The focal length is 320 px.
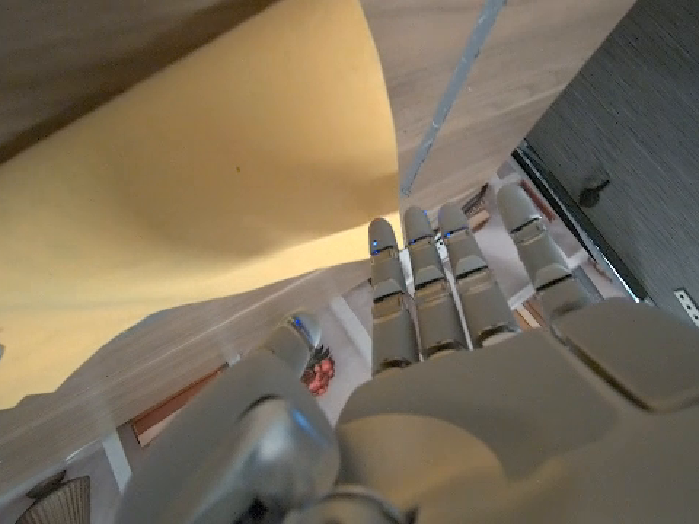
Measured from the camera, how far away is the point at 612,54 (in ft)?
3.798

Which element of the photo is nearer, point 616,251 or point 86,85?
point 86,85

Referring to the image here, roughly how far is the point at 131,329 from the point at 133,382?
0.111 metres

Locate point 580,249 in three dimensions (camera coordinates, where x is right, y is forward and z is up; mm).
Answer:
(473, 615, 23)

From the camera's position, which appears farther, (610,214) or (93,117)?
(610,214)

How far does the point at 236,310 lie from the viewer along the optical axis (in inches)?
13.99

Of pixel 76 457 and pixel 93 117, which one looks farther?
pixel 76 457

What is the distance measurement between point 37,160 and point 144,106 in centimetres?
3.9

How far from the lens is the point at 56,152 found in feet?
0.406

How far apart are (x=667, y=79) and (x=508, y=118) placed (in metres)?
1.226

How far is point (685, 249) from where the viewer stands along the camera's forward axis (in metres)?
1.169

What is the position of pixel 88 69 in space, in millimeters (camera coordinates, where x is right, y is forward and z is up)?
(-86, 119, 58)

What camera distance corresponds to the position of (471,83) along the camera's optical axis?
25.1 cm

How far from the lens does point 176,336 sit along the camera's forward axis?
324 millimetres

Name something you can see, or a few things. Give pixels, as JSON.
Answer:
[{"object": "felt sheet", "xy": [163, 219]}]

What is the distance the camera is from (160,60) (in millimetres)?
128

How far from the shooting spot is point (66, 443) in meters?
0.374

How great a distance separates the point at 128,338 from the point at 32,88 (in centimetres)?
20.7
